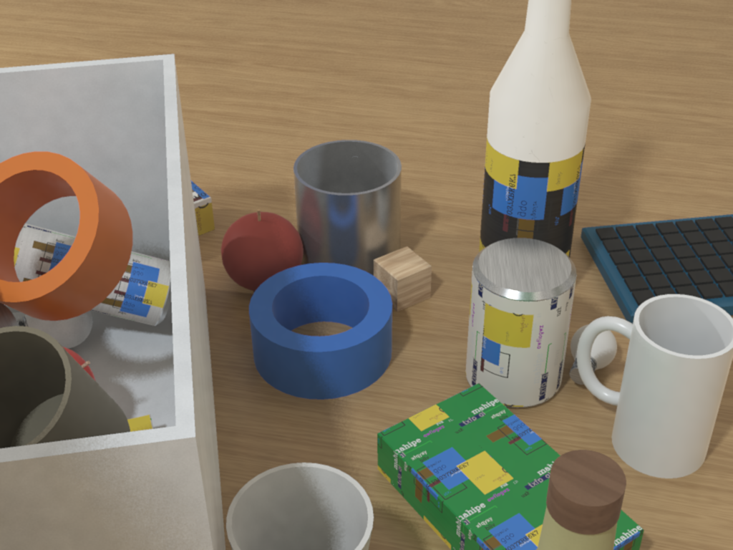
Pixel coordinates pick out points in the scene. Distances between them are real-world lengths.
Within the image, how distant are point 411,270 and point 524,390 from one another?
0.506ft

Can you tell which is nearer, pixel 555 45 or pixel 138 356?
pixel 555 45

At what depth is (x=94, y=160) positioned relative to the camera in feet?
2.593

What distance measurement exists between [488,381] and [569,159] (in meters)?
0.178

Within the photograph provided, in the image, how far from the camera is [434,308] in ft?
2.839

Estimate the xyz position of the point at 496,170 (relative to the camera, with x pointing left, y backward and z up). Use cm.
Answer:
(-10.1, -78.8, 8.1)

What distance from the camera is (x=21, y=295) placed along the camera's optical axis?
63.6 centimetres

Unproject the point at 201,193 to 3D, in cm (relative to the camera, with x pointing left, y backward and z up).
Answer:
(15.3, -94.6, 7.5)

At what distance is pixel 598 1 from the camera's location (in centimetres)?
140.3

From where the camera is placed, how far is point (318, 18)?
136.5cm

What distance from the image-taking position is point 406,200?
3.288 ft

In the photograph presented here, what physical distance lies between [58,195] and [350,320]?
26.0cm

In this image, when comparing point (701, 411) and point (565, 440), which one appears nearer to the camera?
point (701, 411)

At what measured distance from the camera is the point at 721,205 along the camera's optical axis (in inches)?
38.95

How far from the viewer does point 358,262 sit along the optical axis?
0.870 meters

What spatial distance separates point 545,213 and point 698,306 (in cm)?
14.8

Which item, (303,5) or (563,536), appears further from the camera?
(303,5)
